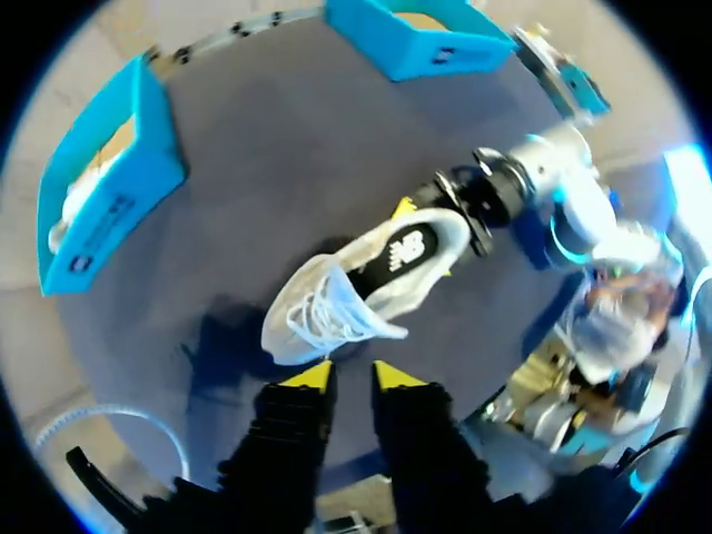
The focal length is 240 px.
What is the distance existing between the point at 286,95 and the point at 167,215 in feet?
0.940

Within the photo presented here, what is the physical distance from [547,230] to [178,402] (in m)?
0.746

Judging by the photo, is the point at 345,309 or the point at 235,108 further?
the point at 235,108

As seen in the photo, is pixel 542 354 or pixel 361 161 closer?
pixel 361 161

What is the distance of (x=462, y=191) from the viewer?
0.283 m

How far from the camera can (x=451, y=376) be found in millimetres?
360

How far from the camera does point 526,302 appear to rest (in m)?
0.386

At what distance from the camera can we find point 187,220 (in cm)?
29.4

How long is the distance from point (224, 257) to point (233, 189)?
0.103 m

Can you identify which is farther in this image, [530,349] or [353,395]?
[530,349]

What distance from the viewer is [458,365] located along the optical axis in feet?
1.187

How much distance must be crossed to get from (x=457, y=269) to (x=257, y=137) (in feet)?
1.277

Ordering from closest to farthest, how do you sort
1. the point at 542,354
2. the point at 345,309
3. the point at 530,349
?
the point at 345,309 → the point at 530,349 → the point at 542,354

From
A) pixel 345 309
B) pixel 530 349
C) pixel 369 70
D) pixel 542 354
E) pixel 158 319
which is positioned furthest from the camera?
pixel 542 354

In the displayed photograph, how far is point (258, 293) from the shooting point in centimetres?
31.4

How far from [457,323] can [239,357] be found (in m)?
0.352

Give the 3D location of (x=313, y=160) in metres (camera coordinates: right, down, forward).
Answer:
(-0.062, -0.168, 0.322)

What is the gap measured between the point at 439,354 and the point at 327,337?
0.710ft

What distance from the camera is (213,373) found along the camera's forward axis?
0.990 ft

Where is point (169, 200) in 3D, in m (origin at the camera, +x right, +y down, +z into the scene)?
(-0.304, -0.118, 0.286)

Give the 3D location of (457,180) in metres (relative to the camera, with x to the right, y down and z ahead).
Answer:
(0.180, -0.159, 0.359)

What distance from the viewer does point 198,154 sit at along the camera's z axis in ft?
0.957

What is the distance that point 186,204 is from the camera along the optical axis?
11.50 inches
